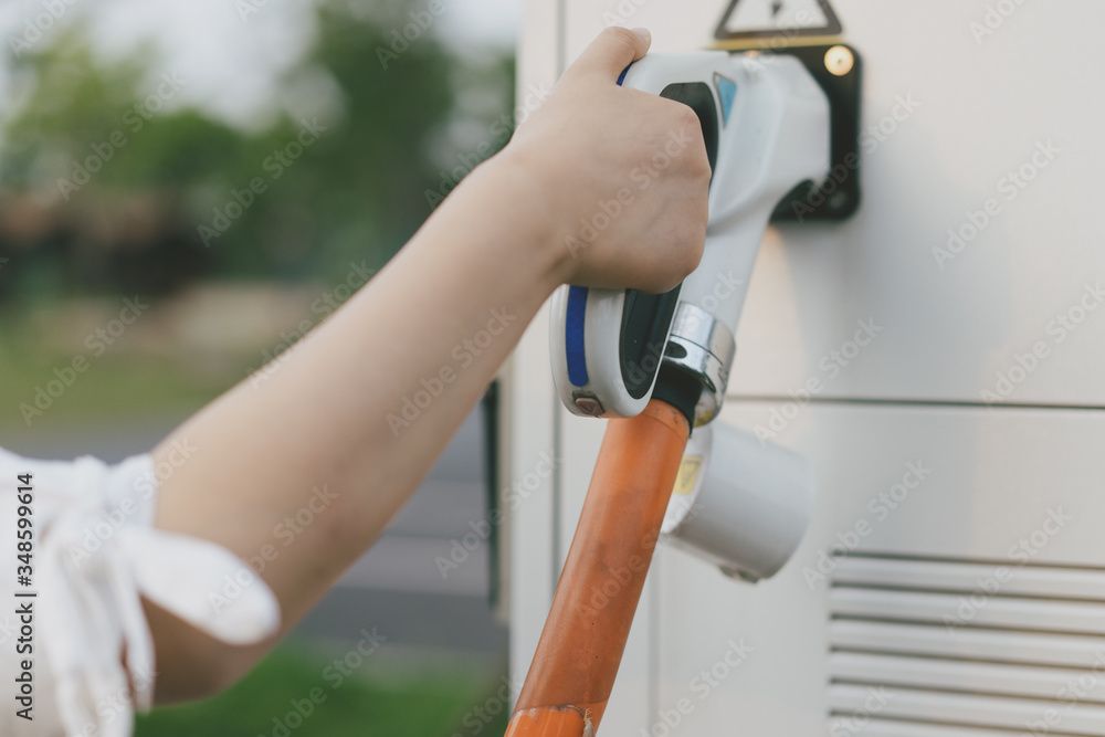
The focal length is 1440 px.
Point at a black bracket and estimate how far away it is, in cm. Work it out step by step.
Pixel: (841, 135)
Opposite edges: (825, 219), (839, 44)
Span in pixels = √((839 − 825)² + (219 − 44)²) = 176 px
Physical span ≈ 7.8 cm
Depth = focal length × physical span ÷ span in pixels = 1440 × 7.8 ÷ 176 = 63.8 cm
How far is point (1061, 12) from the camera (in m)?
0.611
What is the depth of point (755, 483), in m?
0.589
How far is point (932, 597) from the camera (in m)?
0.643
